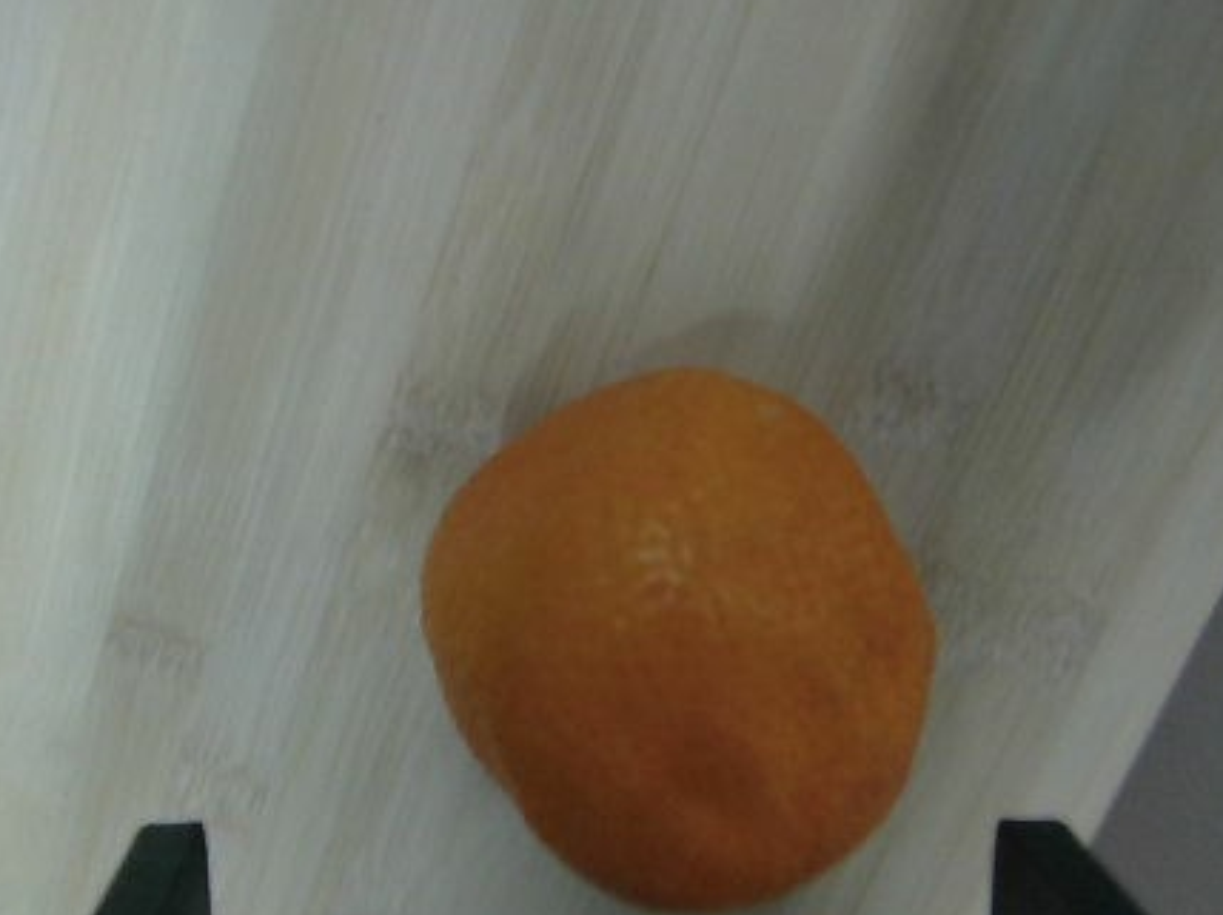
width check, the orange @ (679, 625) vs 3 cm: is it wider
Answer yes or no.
Yes.
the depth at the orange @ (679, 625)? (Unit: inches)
Approximately 6.3 in.
